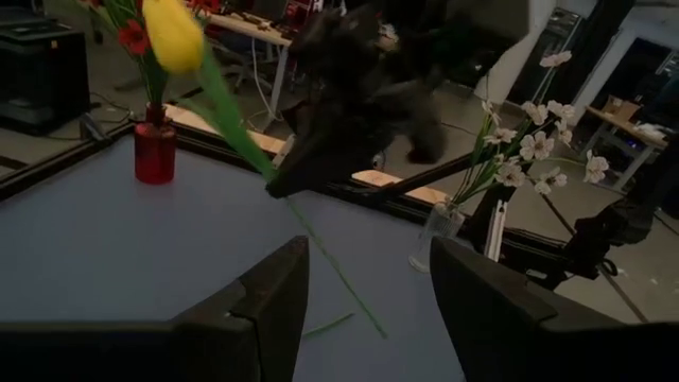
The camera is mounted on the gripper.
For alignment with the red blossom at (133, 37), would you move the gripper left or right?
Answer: I'm going with left.
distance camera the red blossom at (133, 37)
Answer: It's 351 mm away.
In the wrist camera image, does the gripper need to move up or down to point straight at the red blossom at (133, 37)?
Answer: Go up to aim at the red blossom at (133, 37).
